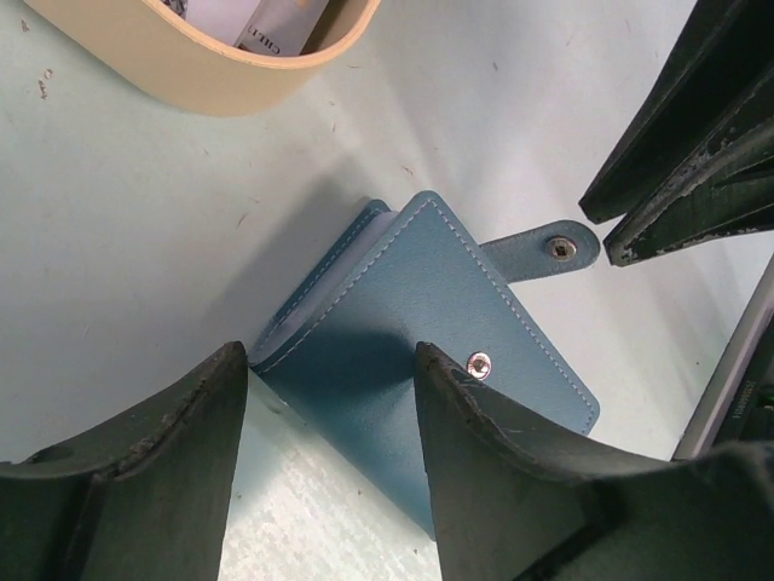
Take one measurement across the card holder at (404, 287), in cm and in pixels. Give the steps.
Physical size ≈ 10.5 cm
Edges: (348, 459), (567, 222)
Size in pixels = √((567 − 348)² + (459 − 222)²) = 323 px
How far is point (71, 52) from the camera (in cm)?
13.7
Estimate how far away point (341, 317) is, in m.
0.144
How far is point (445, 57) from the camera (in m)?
0.212
